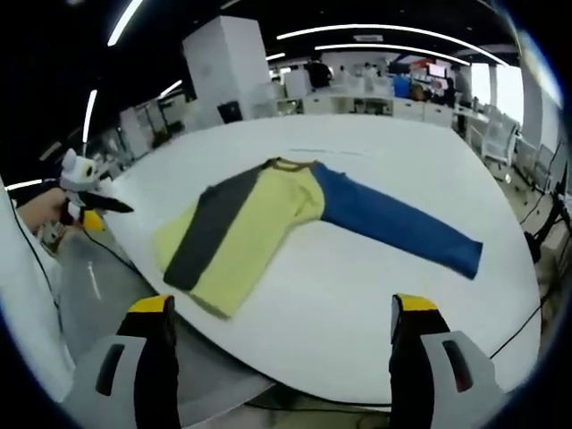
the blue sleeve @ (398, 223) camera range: 0.281 m
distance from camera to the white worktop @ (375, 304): 0.195 m
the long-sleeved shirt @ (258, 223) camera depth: 0.351 m
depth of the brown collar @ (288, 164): 0.535 m
